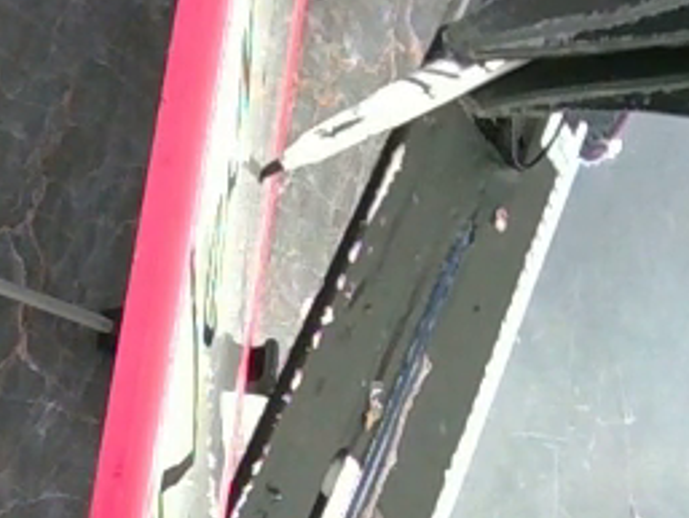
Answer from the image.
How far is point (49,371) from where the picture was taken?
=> 36.2 centimeters
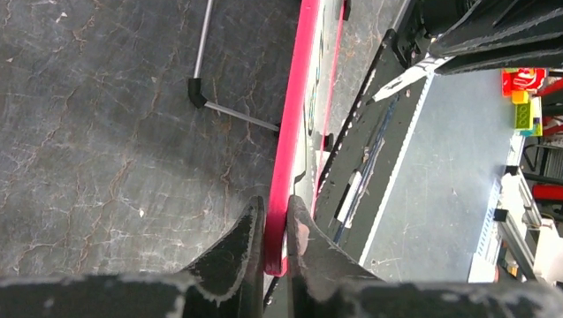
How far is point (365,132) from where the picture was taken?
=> 49.8 centimeters
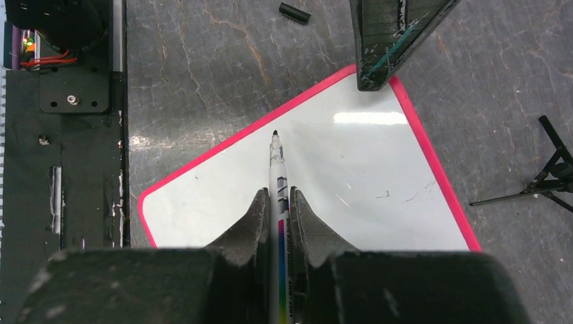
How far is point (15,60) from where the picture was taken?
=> 32.3 centimeters
